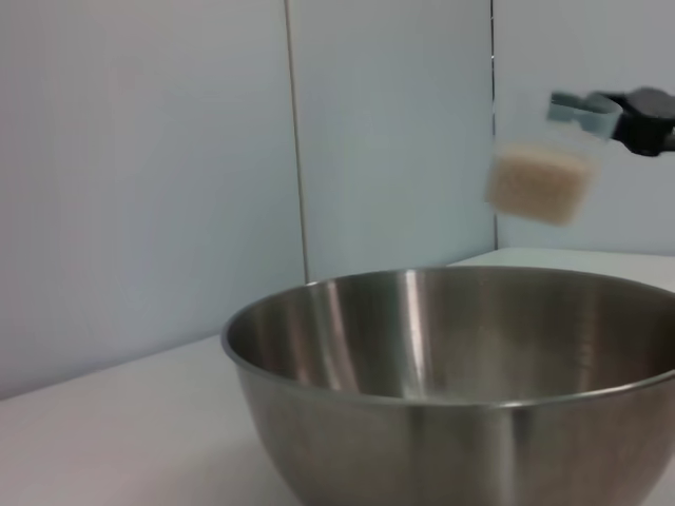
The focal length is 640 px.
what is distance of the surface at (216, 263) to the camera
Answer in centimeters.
62.2

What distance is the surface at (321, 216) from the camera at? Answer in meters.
0.713

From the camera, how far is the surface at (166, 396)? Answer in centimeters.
47.0

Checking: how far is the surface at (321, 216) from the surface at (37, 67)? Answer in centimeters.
32.1

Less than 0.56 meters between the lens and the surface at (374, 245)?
no

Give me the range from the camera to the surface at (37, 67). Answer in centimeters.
49.4

